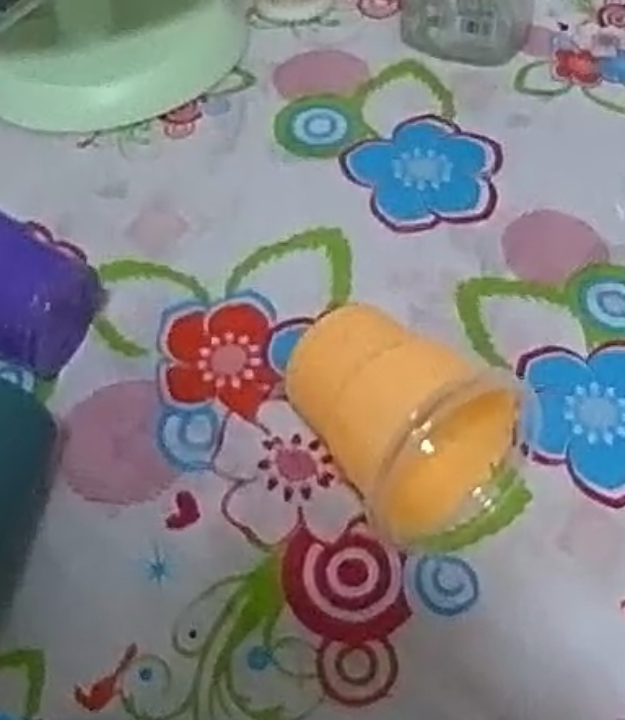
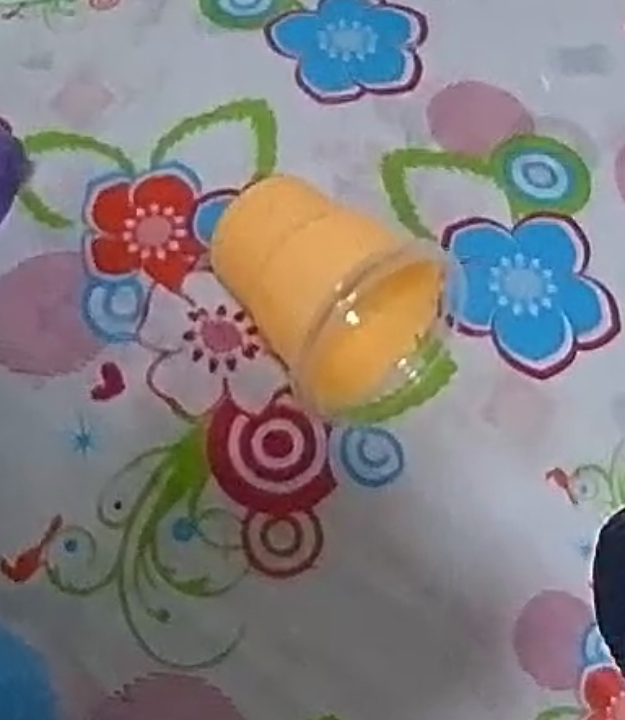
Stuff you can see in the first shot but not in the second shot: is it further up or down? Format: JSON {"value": "up"}
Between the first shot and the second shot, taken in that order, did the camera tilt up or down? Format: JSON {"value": "down"}
